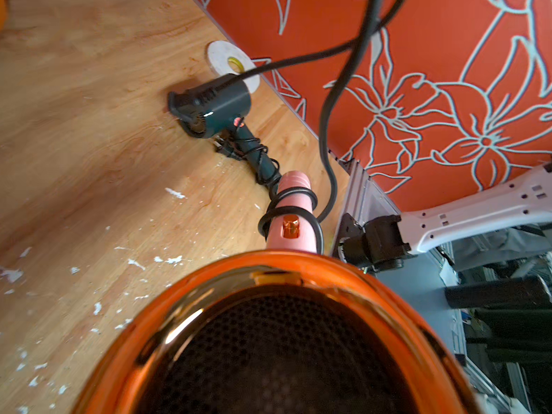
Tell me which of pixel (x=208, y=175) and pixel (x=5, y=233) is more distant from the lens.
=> Pixel (x=208, y=175)
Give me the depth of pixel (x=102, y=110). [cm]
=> About 32.1 cm
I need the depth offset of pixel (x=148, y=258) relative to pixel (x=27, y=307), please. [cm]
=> About 7.3 cm
